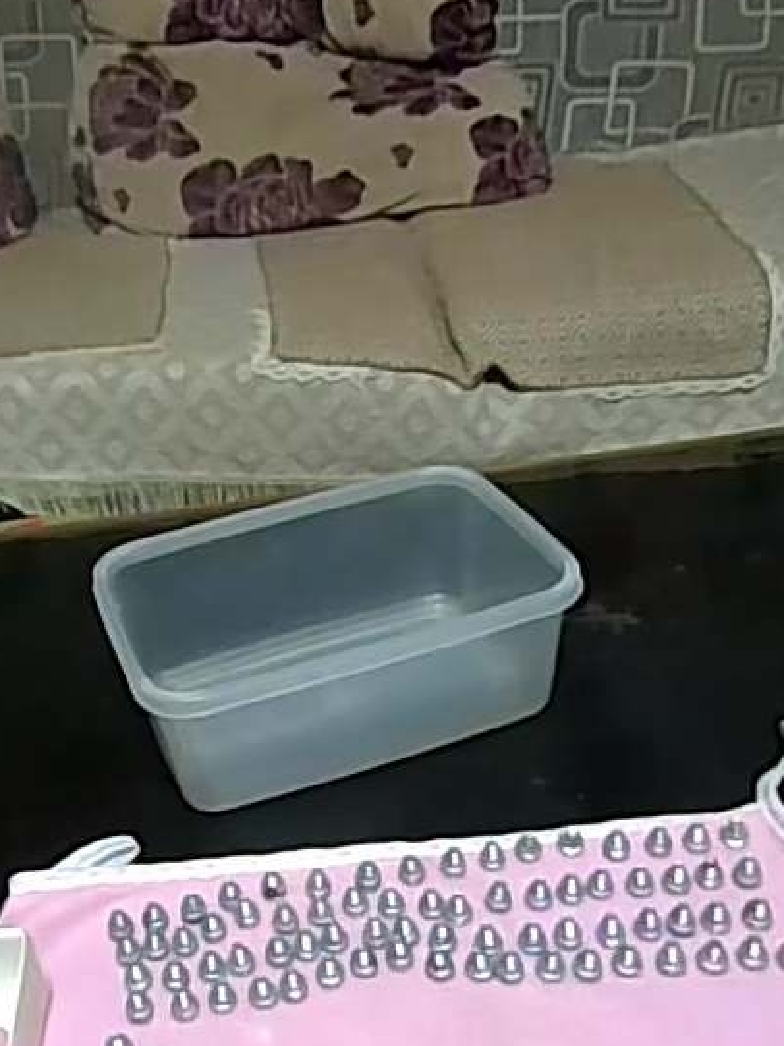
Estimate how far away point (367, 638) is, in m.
0.61
